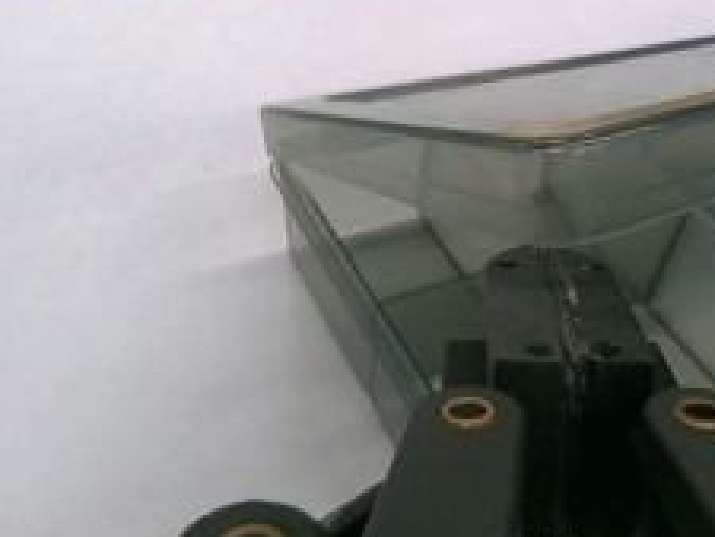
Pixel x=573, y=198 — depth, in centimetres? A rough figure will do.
Around 9 cm.

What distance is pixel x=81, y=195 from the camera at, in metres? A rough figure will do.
It's about 0.24 m away.

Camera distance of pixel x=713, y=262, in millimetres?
Depth: 177 mm.

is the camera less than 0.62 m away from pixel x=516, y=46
yes

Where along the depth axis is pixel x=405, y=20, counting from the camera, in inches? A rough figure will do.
13 in, roughly.

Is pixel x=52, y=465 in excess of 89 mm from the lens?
yes

